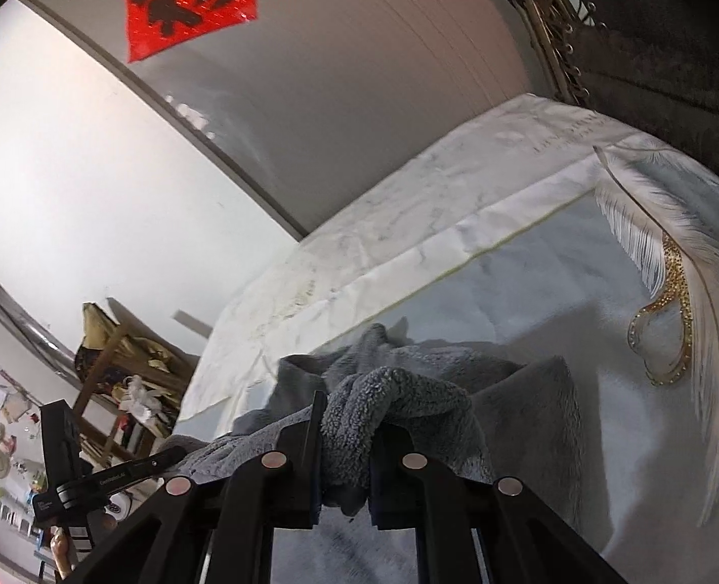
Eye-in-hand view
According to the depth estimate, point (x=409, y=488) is 0.068 m from the camera.
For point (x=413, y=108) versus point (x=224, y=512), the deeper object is point (x=413, y=108).
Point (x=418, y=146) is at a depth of 0.613 m.
